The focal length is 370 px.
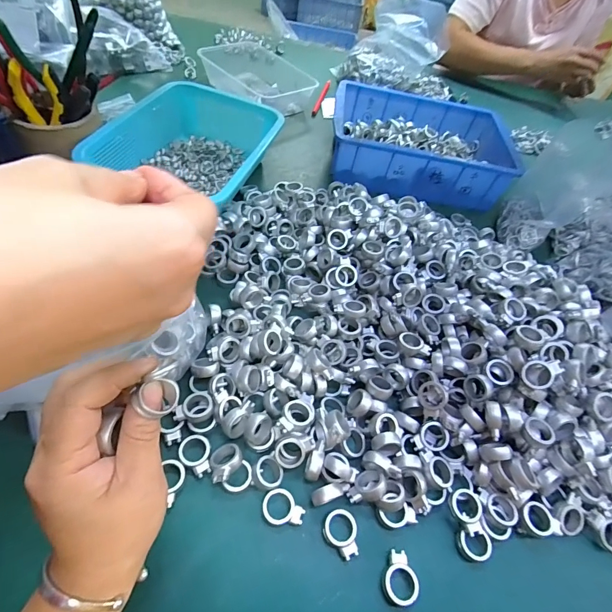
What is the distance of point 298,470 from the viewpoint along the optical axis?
12.59 inches

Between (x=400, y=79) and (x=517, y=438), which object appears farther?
(x=400, y=79)

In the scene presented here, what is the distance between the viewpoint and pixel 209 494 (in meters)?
0.298

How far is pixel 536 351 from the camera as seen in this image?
0.352m

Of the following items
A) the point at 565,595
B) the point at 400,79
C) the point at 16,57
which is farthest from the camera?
the point at 400,79

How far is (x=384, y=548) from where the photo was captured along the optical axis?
0.964 ft

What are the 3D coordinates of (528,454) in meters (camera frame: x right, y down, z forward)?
(0.195, 0.130, 0.320)

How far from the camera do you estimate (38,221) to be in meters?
0.093

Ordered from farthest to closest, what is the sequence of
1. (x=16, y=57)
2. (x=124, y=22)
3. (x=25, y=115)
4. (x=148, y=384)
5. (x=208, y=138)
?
(x=124, y=22) > (x=208, y=138) > (x=25, y=115) > (x=16, y=57) > (x=148, y=384)

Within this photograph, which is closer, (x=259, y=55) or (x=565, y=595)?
(x=565, y=595)

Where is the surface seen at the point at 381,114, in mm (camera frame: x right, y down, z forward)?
(140, -358, 682)

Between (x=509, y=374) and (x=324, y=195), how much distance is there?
33.5cm

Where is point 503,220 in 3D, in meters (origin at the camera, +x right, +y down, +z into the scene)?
(0.314, -0.137, 0.583)

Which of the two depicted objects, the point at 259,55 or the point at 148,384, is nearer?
the point at 148,384

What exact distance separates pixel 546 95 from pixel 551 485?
1.162 metres

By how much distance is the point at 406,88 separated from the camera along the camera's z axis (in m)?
0.842

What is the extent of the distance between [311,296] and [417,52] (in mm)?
685

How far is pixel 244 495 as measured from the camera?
301 millimetres

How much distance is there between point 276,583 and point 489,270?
0.361 meters

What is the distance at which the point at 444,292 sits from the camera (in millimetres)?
420

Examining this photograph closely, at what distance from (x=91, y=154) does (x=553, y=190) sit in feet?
1.993

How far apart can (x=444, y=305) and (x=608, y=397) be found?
164 millimetres

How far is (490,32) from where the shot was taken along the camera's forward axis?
3.047 feet
